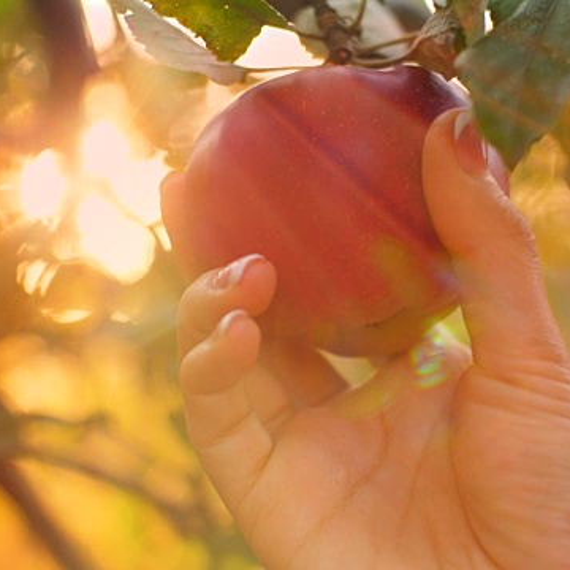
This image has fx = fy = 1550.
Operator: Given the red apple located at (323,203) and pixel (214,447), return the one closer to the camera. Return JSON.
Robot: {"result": "red apple located at (323,203)"}
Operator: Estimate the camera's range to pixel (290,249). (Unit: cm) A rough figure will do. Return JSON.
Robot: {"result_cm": 40}
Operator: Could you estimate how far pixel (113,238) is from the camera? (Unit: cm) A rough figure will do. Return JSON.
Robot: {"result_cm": 56}
